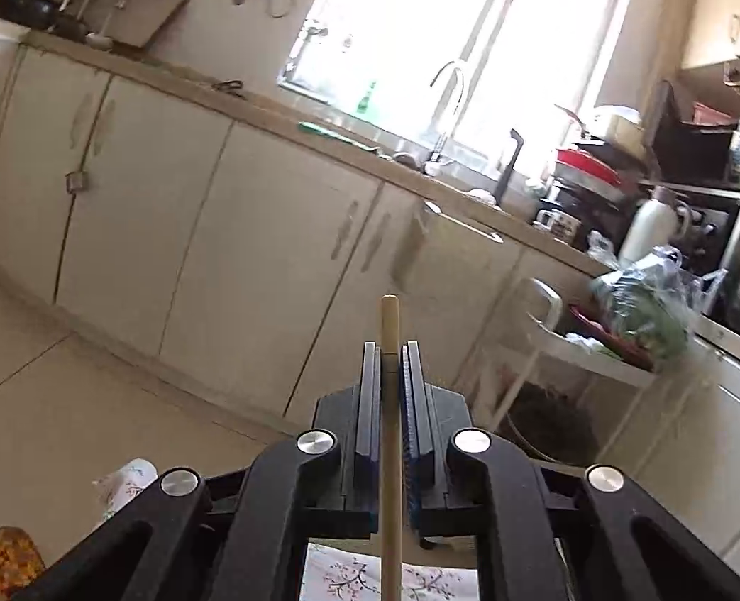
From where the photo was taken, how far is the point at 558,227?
3.781ft

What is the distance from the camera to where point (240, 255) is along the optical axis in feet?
3.23

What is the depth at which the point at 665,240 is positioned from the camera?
98.7cm

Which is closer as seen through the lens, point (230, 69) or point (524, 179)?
point (230, 69)

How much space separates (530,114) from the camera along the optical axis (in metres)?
1.46

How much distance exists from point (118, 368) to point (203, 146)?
0.65m

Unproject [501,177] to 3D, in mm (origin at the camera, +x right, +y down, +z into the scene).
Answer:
(433, -396, 1347)

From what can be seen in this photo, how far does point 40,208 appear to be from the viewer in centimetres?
92.9

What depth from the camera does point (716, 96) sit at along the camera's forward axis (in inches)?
45.83

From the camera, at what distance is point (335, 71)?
4.527 ft

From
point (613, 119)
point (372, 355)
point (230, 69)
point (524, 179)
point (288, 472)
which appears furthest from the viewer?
point (524, 179)

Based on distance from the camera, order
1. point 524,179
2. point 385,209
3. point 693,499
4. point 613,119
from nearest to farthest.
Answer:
1. point 693,499
2. point 385,209
3. point 613,119
4. point 524,179

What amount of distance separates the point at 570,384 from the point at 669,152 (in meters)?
0.86

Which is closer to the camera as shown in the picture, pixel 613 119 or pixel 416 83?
pixel 613 119

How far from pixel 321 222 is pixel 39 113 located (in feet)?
2.79

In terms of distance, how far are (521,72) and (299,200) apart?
1072mm

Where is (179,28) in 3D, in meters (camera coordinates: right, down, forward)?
(-0.706, -0.956, 1.242)

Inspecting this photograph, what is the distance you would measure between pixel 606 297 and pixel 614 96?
1.03 m

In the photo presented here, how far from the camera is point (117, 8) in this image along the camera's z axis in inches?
43.06

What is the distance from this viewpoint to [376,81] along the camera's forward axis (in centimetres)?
139.5

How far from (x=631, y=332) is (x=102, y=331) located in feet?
4.26

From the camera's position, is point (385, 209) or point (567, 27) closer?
point (385, 209)

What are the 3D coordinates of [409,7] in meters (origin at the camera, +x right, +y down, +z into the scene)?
(0.137, -1.052, 1.321)
